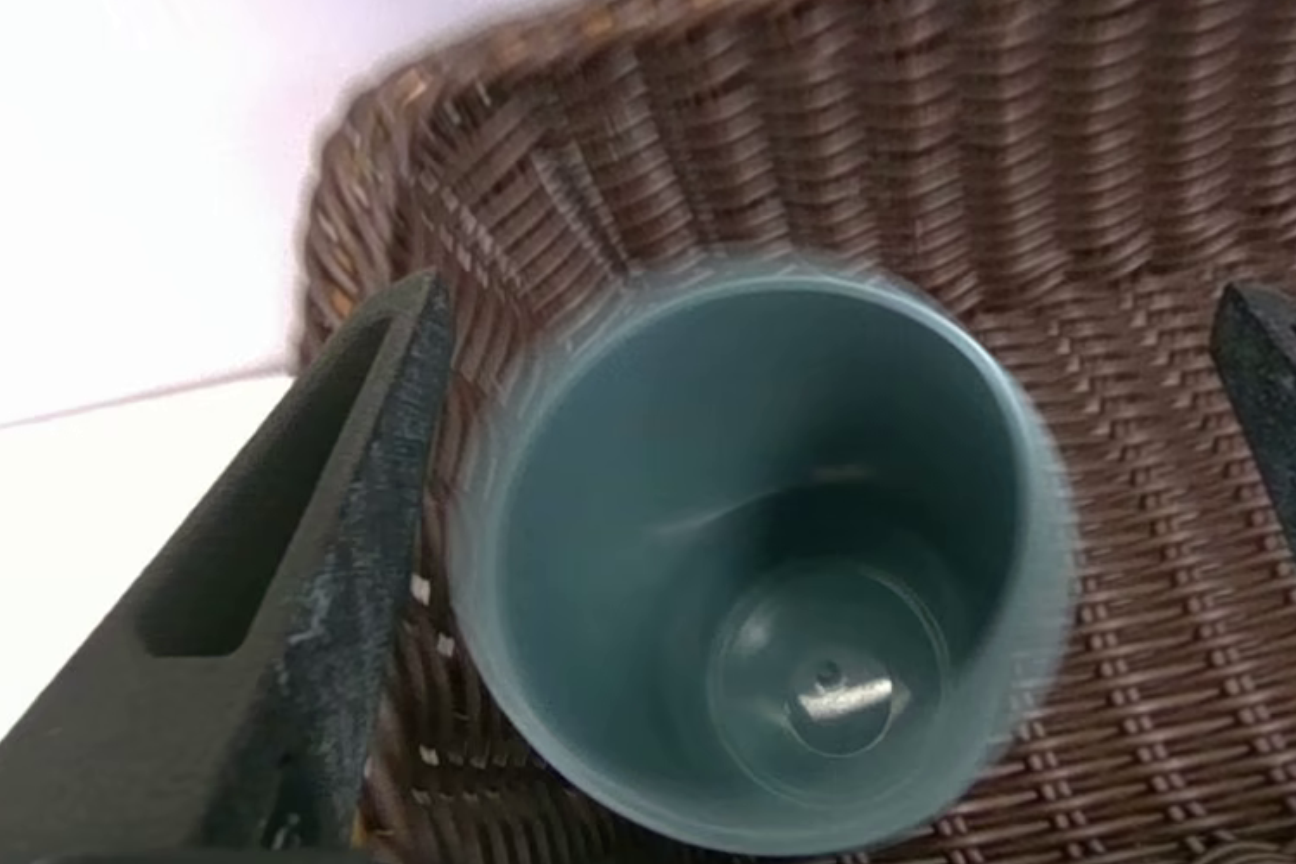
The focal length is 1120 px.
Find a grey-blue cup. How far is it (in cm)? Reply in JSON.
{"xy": [749, 697], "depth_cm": 23.4}
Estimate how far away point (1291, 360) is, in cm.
10.8
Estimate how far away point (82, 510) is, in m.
0.31
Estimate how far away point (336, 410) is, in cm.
9.9
